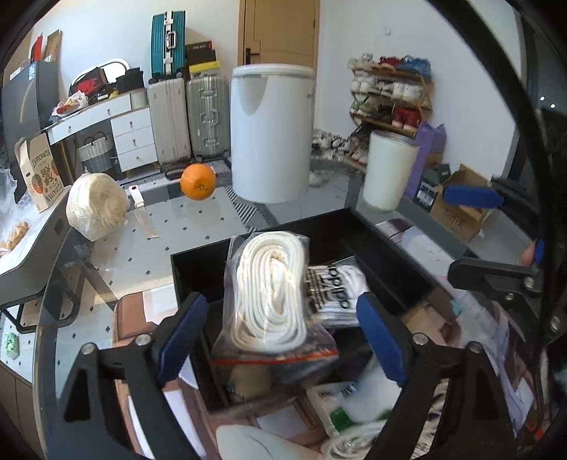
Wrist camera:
Work out whether the spot at pixel (282, 200) or the spot at pixel (313, 360) is the more distant one. the spot at pixel (282, 200)
Distance from the spot at pixel (228, 208) to the spot at pixel (405, 282)? Roughly is fine. Write numbers in words. twenty-eight centimetres
the spot at pixel (228, 208) or the spot at pixel (199, 402) nearer to camera the spot at pixel (199, 402)
Compute the depth of the spot at pixel (155, 202) in camera coordinates. Roughly is fine. Write numbers in words. thirty-six centimetres
What's the depth of the spot at pixel (405, 282) in this frame? Roughly is fine. Write numbers in words. seventeen centimetres
Judge whether the spot at pixel (386, 341) lies more than 10 centimetres away from the camera. Return a boolean. false
